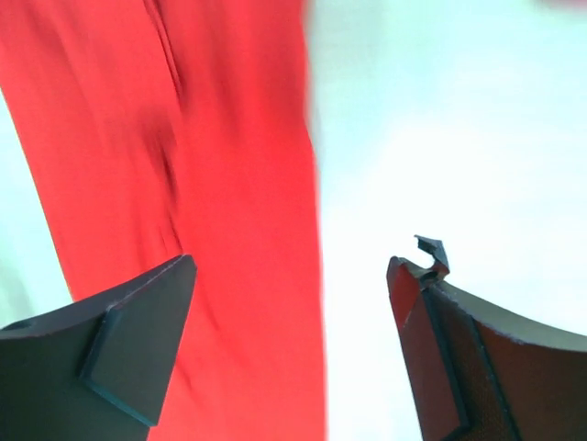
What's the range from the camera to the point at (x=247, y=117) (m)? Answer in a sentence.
It's roughly 0.268 m from the lens.

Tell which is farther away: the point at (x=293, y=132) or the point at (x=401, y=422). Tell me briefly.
The point at (x=401, y=422).

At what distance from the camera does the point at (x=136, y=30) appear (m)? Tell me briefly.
Approximately 0.253 m.

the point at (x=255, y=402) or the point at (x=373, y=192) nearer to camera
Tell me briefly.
The point at (x=373, y=192), I think.

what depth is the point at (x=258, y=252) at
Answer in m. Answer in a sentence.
I'd say 0.302 m.

